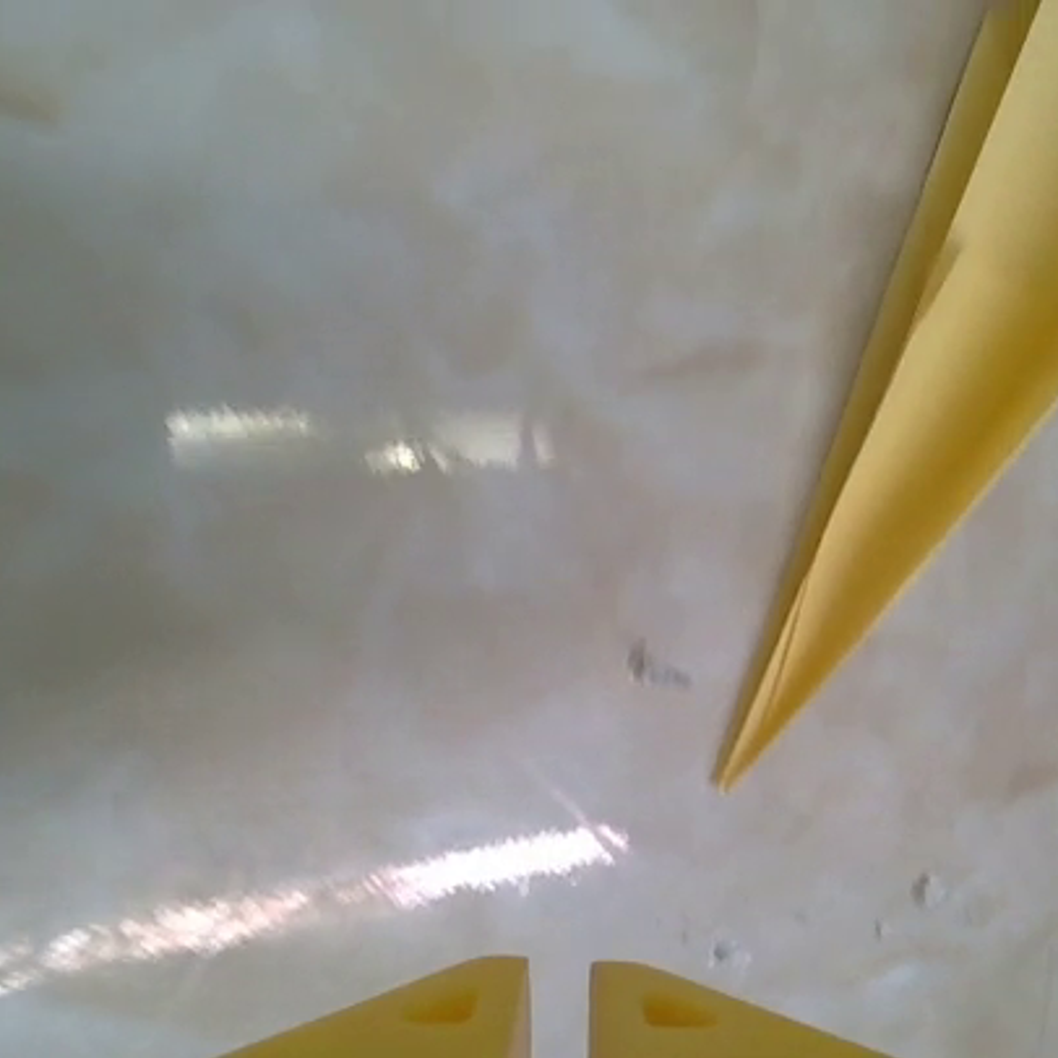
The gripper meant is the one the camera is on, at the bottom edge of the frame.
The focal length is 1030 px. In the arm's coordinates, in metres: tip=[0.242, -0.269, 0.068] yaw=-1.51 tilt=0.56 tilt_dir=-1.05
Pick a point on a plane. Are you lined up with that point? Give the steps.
Plane: pixel (1041, 314)
Spot straight below the gripper: (363, 803)
Error right in the picture ≈ 0.125 m
Error up in the picture ≈ 0.070 m
Picture right, in the arm's axes = (cos(yaw), sin(yaw)) = (cos(-1.51), sin(-1.51)) = (0.061, -0.998)
Picture up, in the arm's axes = (-sin(yaw), cos(yaw)) = (0.998, 0.061)
Move = error right × picture right + error up × picture up = 0.125 × (0.061, -0.998) + 0.070 × (0.998, 0.061) = (0.077, -0.120) m
Goal = tip + move = (0.242, -0.269) + (0.077, -0.120) = (0.319, -0.389) m
Length of the move = √(0.077² + (-0.120)²) = 0.143 m
Lined up (within 0.02 m)? 0.143 ≥ 0.02, so no
